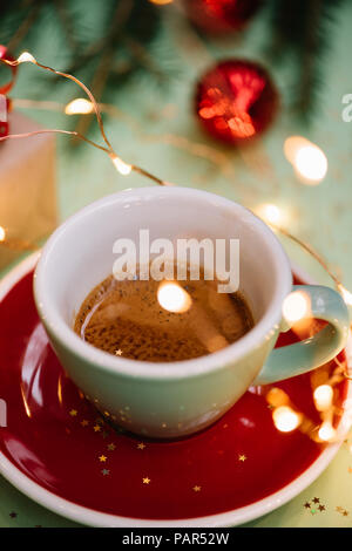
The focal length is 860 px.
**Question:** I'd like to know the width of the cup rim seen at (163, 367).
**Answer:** Approximately 7.6 centimeters.

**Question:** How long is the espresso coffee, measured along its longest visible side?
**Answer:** Approximately 6.3 centimeters.

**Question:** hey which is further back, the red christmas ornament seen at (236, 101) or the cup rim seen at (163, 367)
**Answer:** The red christmas ornament.

